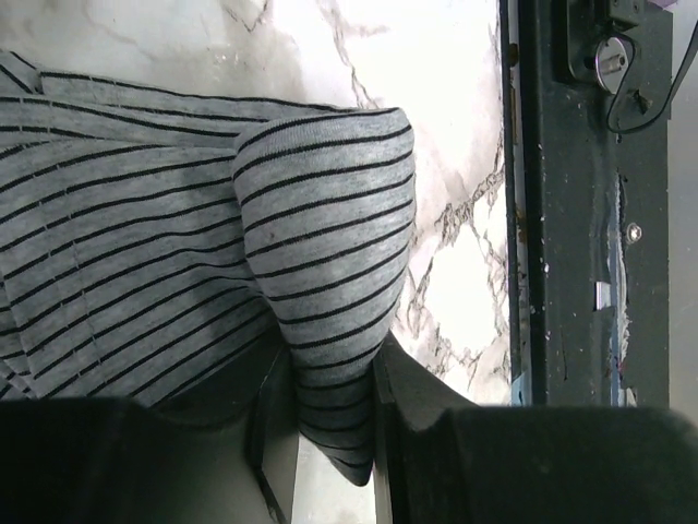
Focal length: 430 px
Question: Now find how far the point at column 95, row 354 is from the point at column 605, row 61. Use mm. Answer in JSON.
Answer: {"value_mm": 265}

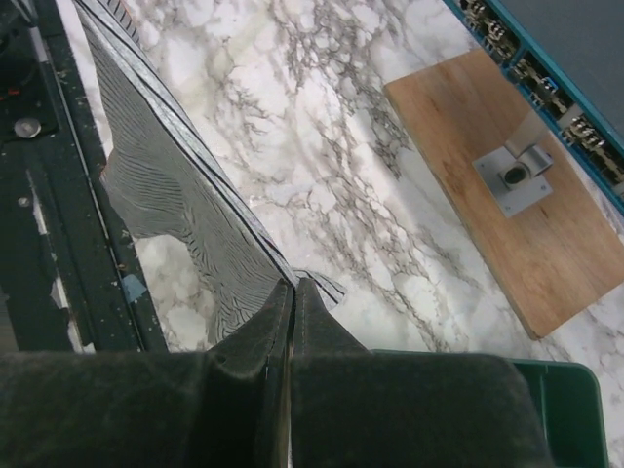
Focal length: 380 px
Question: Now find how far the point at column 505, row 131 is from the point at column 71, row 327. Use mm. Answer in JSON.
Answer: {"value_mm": 675}

